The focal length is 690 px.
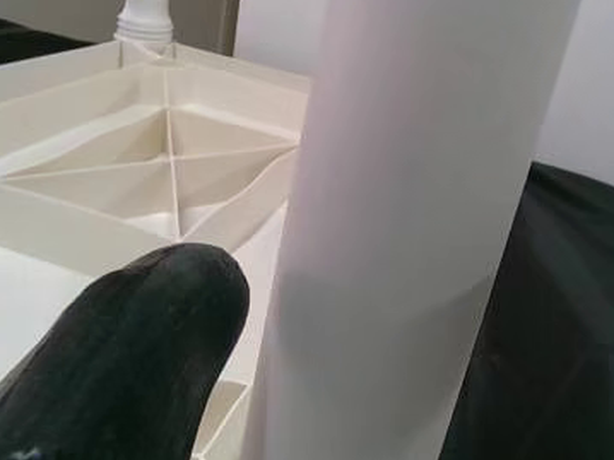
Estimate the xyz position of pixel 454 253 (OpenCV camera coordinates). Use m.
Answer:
(0.020, 0.003, 0.092)

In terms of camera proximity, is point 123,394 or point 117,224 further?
point 117,224

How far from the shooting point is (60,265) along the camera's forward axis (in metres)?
0.360

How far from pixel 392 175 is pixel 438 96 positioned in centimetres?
1.2

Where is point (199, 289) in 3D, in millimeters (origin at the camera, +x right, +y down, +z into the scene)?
(-13, 7, 86)

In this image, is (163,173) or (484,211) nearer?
(484,211)

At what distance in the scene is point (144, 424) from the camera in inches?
2.69

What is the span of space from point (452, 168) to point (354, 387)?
0.037m

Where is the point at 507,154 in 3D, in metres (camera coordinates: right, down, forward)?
(0.026, -0.010, 0.087)

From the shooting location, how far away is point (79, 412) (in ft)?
0.209

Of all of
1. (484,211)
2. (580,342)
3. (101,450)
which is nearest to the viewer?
(101,450)

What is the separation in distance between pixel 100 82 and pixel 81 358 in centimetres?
53.8

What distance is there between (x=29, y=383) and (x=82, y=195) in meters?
0.338

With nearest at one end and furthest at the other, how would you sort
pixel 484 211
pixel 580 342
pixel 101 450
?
pixel 101 450
pixel 484 211
pixel 580 342

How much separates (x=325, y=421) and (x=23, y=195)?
11.52 inches

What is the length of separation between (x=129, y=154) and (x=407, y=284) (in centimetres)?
40.6

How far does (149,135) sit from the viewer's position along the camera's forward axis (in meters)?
0.490

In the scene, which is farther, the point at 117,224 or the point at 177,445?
the point at 117,224

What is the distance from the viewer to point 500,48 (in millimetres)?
80

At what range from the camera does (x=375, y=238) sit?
92 millimetres

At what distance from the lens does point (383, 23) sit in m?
0.082

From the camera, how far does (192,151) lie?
19.19 inches

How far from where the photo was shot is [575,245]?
0.470 meters
